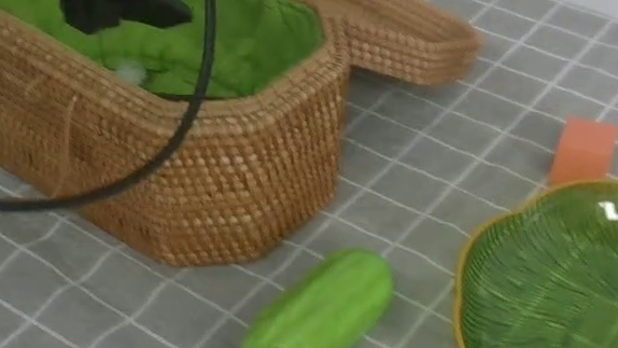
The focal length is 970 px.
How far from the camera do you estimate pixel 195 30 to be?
0.724m

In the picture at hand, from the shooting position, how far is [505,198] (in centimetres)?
70.9

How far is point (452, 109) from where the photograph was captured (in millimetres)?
792

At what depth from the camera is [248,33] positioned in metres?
0.700

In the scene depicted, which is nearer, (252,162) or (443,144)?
(252,162)

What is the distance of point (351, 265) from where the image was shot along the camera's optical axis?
59.2 cm

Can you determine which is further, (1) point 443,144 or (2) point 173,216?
(1) point 443,144

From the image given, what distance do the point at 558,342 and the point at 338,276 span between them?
14.2 centimetres

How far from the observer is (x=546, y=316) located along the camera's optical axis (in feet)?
2.038

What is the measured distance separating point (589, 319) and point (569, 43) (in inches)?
12.53

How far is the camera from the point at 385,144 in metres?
0.755

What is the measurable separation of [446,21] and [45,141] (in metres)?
0.320

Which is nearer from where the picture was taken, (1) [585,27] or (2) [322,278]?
(2) [322,278]

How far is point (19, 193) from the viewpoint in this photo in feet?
2.280

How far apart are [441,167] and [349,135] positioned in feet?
0.252

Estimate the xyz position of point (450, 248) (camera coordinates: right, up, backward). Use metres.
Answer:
(0.095, -0.051, -0.667)

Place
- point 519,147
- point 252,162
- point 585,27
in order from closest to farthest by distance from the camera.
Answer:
point 252,162
point 519,147
point 585,27

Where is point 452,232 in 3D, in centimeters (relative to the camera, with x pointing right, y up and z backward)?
(9.8, -4.0, -68.0)

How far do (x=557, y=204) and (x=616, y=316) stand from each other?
0.081m

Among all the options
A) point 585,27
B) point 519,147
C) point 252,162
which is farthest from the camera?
point 585,27

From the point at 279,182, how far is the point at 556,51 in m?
0.350

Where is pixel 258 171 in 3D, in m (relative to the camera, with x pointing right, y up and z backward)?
(-0.030, 0.001, -0.586)

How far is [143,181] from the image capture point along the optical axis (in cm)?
59.5
